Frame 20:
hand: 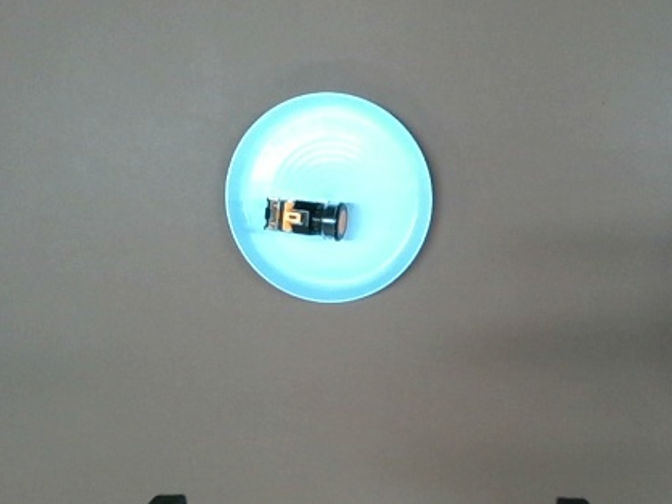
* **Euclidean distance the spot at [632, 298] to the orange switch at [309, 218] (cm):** 31
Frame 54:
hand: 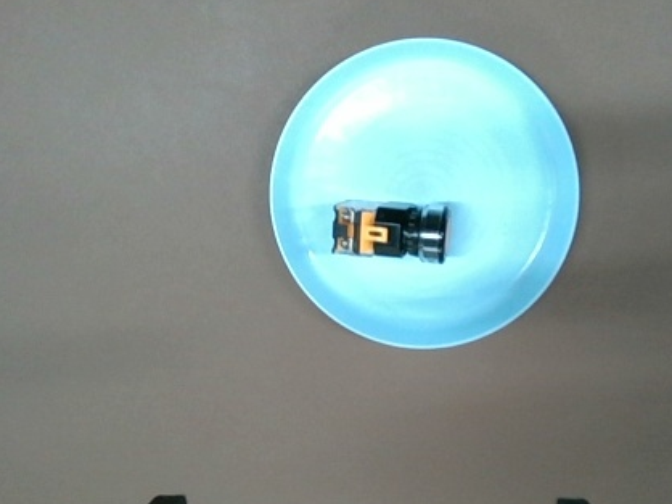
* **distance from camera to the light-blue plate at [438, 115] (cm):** 38
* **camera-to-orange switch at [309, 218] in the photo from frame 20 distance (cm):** 55
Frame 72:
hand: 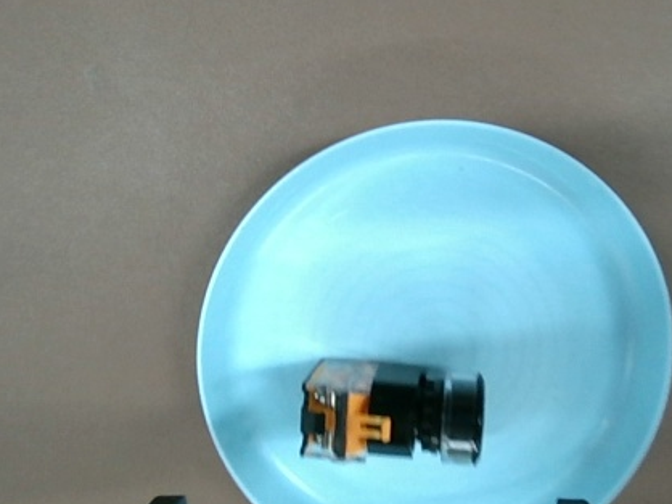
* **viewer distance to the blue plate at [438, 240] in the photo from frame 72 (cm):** 25
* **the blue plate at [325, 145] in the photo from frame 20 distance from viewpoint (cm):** 58
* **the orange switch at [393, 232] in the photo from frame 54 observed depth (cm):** 36
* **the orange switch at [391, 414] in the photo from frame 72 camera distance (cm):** 22
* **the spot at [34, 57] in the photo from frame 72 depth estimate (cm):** 25
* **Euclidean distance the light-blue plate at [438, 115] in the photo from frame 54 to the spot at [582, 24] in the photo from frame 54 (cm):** 10
